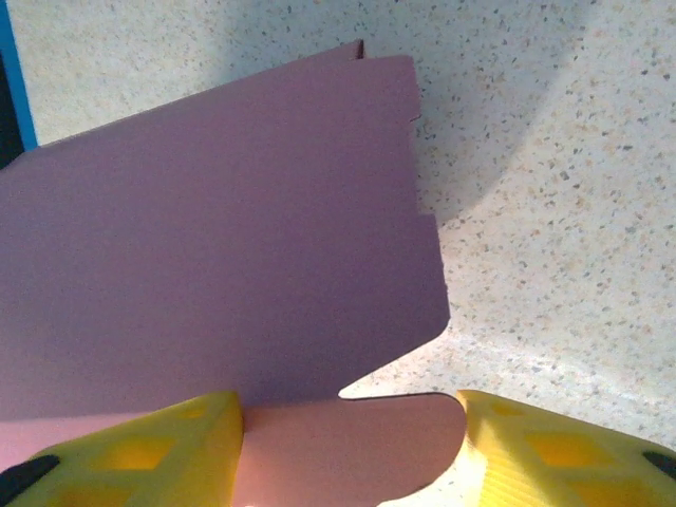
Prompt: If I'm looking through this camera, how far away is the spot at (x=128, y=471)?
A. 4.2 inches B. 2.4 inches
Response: B.

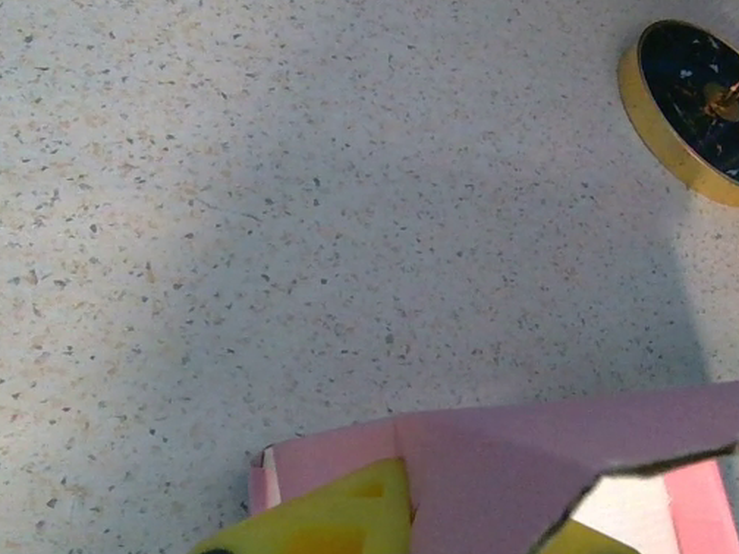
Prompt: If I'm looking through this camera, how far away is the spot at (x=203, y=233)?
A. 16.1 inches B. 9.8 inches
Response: B.

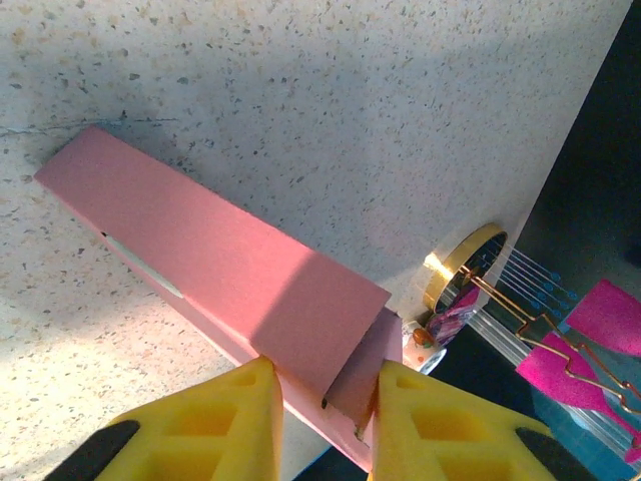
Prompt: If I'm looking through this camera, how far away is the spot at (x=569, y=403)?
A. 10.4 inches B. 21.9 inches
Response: B.

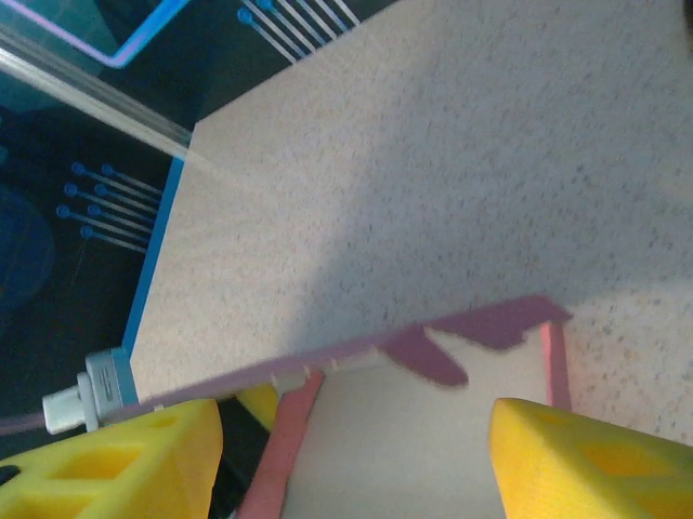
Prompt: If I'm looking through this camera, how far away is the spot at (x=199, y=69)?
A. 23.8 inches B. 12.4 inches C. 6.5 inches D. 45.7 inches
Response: A.

